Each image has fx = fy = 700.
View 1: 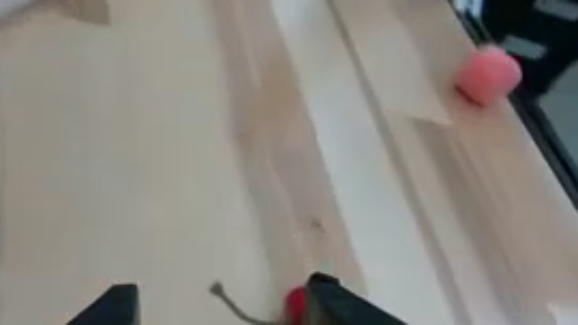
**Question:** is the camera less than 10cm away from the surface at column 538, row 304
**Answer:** No

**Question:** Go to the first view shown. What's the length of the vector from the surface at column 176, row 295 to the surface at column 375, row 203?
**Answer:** Looks like 10.8cm.

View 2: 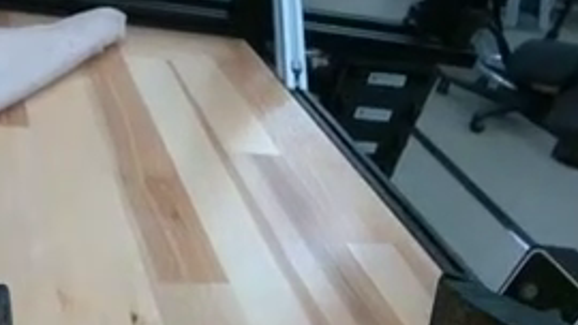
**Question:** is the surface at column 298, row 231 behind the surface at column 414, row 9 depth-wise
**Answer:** No

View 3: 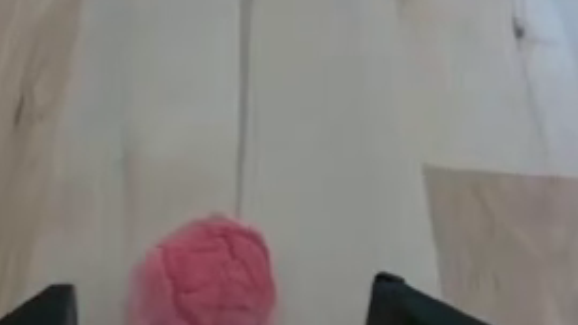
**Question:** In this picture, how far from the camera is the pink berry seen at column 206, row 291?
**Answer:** That's 12.7cm.

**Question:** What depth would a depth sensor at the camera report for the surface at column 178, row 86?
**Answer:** About 17.4cm.

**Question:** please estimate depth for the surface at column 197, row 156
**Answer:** The depth is 16.3cm.

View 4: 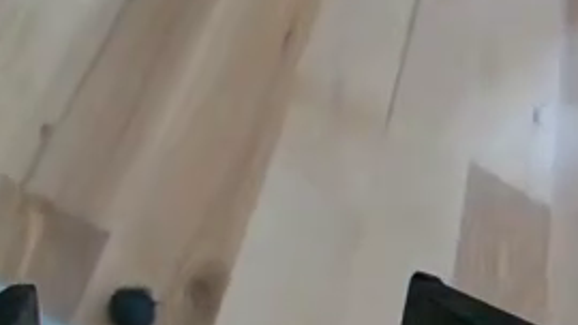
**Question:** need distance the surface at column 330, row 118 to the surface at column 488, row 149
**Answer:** approx 8.6cm

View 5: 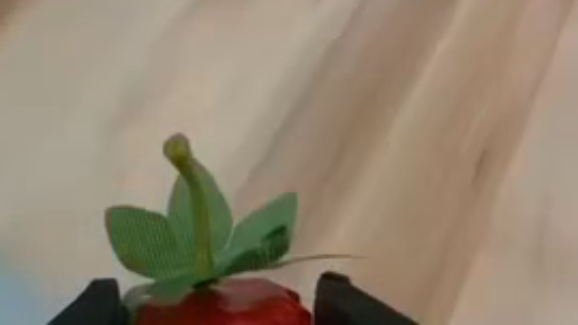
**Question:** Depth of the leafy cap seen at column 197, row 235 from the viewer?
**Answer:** It's roughly 10.4cm from the lens.

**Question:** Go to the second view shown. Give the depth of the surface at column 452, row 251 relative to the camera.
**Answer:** Maybe 46.3cm.

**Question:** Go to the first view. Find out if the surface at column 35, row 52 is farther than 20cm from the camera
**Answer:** Yes

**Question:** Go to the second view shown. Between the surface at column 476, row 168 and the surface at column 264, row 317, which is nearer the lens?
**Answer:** The surface at column 264, row 317 is closer to the camera.

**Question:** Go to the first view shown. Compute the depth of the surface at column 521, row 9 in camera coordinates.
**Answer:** It's 63.5cm away.

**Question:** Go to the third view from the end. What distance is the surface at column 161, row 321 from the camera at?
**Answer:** Around 12.7cm.

